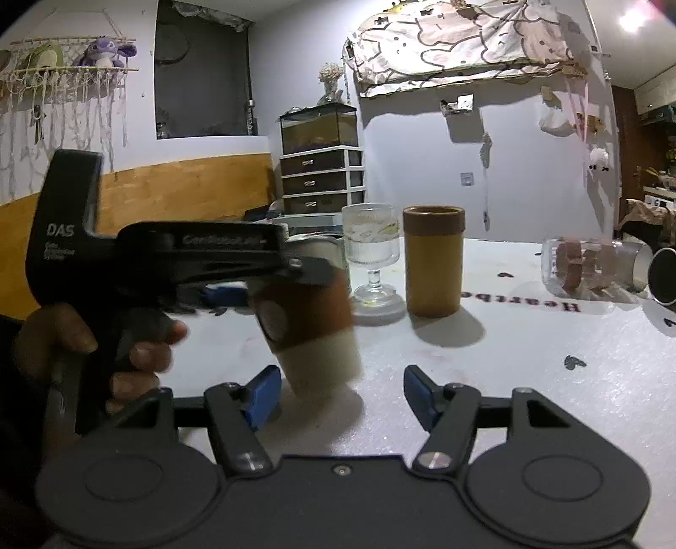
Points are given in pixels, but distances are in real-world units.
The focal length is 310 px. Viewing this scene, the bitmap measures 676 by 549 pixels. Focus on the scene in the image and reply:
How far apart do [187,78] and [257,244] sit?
5.189ft

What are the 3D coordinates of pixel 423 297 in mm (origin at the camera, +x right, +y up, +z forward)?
(91, -5, 357)

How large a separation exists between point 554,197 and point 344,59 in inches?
44.54

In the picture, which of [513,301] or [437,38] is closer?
[513,301]

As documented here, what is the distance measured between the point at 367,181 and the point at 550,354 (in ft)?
4.269

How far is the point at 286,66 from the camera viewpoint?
1.345 metres

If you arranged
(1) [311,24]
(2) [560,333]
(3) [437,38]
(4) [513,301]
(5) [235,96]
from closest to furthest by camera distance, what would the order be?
(2) [560,333] < (4) [513,301] < (3) [437,38] < (1) [311,24] < (5) [235,96]

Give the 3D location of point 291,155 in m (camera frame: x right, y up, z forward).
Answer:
(-0.241, 0.613, 1.288)

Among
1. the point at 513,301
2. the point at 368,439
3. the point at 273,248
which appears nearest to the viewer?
the point at 273,248

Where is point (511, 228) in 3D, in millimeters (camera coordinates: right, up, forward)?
(690, 270, 1163)

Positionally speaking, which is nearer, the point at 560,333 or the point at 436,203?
the point at 560,333

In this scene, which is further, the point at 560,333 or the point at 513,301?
the point at 513,301

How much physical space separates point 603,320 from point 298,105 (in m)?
1.608

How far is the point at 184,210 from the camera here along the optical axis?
1.184m

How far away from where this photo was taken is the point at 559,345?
0.264 meters

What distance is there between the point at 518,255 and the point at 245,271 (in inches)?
22.01

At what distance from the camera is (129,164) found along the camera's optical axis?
0.921 meters

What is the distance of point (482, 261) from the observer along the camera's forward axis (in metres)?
0.535

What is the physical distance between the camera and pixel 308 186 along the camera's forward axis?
51.27 inches

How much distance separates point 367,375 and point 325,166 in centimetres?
114.6

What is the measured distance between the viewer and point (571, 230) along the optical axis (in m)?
1.026

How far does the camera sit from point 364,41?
3.599 feet

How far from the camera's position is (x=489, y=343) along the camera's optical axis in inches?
11.31
